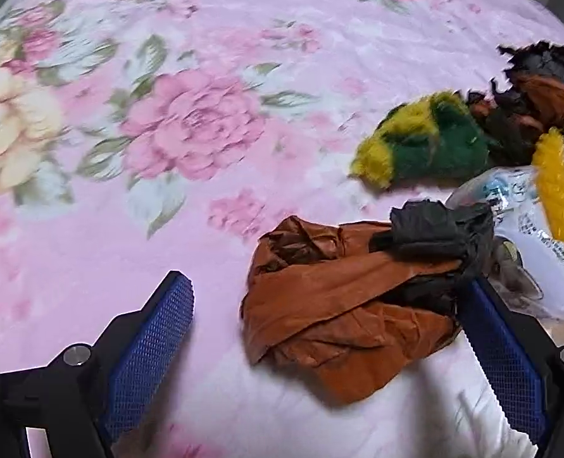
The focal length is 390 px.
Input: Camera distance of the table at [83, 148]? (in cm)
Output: roughly 17.2 centimeters
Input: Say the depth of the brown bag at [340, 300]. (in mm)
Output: roughly 108 millimeters
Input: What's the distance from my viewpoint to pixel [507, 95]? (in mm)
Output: roughly 191 millimeters
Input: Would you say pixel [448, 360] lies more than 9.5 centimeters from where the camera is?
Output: yes
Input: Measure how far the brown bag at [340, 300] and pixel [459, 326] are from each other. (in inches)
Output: roughly 1.6 inches
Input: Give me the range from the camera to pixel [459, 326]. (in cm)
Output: roughly 11.2 centimeters
